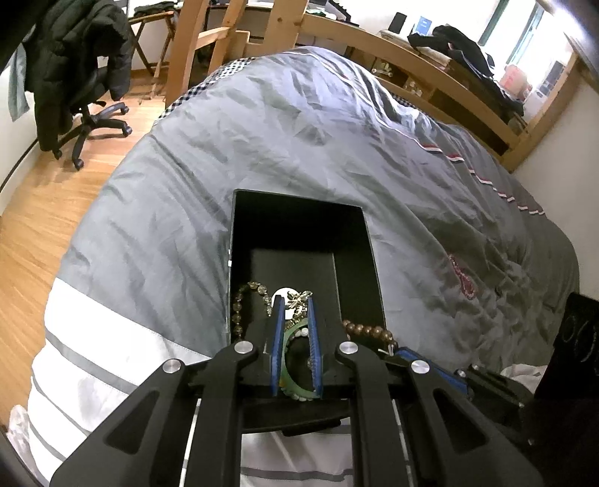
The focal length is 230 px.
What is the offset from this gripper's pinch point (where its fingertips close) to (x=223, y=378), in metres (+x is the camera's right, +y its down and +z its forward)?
(-0.023, 0.006, -0.069)

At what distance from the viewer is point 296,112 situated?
0.914 ft

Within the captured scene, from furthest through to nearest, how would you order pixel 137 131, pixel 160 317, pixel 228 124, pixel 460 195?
pixel 137 131 > pixel 460 195 > pixel 228 124 > pixel 160 317

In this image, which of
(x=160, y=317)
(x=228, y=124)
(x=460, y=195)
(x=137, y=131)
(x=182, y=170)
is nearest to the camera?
(x=160, y=317)

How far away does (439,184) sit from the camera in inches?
14.58

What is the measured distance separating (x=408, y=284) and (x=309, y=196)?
16.0 centimetres

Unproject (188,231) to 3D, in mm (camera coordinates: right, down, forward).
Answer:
(-94, -15, 183)

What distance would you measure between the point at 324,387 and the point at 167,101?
592 mm

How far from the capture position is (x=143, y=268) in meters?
0.15

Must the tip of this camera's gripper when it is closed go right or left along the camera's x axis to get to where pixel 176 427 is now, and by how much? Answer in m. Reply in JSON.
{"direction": "left", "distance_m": 0.036}

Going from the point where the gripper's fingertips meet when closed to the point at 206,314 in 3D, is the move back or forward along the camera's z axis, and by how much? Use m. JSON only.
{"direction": "forward", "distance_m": 0.042}

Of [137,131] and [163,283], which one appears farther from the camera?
[137,131]

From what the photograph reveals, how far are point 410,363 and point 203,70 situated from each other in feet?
6.43

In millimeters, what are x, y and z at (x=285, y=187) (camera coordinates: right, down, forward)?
(-13, -68, 247)

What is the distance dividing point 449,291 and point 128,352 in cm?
36.9

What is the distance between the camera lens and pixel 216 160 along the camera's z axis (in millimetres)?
218

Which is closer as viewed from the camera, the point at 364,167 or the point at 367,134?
the point at 364,167

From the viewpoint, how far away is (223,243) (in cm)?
20.6

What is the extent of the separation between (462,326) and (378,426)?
30.8 cm

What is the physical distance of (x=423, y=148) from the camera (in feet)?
1.44

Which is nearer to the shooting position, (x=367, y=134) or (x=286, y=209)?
(x=286, y=209)

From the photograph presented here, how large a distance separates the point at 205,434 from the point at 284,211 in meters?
0.18

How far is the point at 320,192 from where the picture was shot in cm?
25.8

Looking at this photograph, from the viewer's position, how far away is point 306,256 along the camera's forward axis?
24.0 centimetres

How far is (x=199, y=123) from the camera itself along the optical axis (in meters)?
0.22

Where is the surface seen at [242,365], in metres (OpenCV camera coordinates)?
(-0.019, 0.040, 0.071)

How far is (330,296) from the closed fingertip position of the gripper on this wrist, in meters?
0.10
